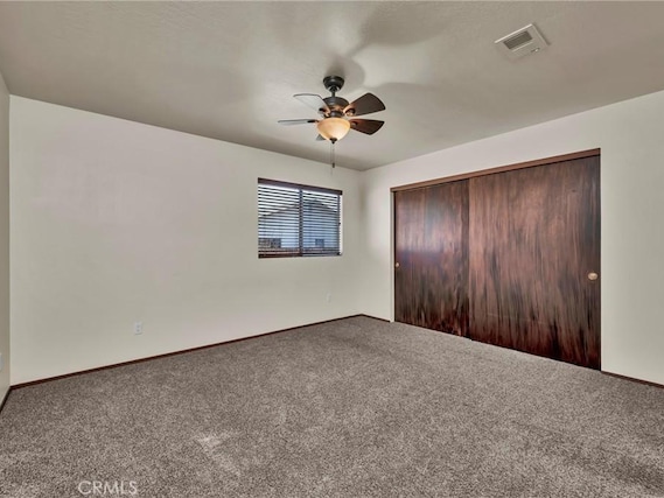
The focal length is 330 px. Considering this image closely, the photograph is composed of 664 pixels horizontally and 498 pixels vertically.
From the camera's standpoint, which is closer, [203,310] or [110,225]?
[110,225]

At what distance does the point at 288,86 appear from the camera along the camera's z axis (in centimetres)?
257

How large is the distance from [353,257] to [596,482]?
4016 mm

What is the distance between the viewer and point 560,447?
1930 mm

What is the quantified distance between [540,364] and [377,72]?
3.08 metres

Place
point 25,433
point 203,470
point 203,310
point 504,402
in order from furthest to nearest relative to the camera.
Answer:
1. point 203,310
2. point 504,402
3. point 25,433
4. point 203,470

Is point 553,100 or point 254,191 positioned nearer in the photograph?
point 553,100

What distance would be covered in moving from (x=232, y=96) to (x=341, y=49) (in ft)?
3.53

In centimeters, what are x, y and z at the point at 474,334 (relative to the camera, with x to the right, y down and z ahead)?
(174, 105, 412)

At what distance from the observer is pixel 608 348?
308 cm

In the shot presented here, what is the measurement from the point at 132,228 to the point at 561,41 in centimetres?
375

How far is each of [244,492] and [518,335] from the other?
3.30 meters

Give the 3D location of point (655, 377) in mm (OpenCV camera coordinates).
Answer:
(2687, 1069, 2835)

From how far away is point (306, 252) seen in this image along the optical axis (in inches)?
189

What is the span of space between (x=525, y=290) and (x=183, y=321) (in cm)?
373

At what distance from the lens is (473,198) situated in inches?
161

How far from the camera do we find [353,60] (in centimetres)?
223

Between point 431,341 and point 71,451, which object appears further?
point 431,341

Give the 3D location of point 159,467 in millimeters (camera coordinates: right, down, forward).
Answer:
(-906, 1140, 1697)

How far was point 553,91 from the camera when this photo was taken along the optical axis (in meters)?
2.76

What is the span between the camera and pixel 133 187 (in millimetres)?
3226

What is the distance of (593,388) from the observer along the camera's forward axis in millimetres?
2743

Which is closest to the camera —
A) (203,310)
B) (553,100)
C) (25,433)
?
(25,433)
